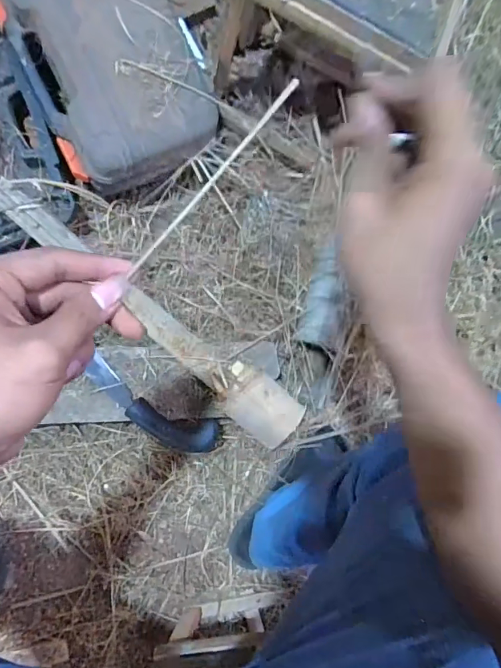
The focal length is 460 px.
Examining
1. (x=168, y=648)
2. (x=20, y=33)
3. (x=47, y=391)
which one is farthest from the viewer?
(x=20, y=33)

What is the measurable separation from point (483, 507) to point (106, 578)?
60.8 centimetres

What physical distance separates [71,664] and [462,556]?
26.71 inches

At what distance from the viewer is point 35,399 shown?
210mm

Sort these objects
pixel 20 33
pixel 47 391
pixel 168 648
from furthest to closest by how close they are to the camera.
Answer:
pixel 20 33
pixel 168 648
pixel 47 391

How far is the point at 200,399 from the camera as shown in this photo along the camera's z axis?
0.70 metres

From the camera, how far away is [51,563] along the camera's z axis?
68.0 cm

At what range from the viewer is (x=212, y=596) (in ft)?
2.41

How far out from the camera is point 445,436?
288mm

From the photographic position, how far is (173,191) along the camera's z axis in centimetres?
82.0

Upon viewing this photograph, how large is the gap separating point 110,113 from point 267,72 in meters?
0.33

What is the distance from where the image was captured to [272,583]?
0.74 meters

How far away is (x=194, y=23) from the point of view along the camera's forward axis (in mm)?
872

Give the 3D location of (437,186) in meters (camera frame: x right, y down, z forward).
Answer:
(0.093, -0.072, 0.255)

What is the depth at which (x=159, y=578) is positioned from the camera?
0.71 meters

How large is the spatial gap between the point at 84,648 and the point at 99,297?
0.70 m

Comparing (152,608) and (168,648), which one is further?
(152,608)

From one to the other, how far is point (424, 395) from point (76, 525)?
0.60m

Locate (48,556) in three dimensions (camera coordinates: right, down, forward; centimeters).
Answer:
(-33.4, 36.9, 68.1)

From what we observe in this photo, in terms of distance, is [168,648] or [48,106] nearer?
[168,648]

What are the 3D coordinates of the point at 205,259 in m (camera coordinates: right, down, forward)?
(-0.083, -0.119, 0.810)

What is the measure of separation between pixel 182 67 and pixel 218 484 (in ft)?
2.09
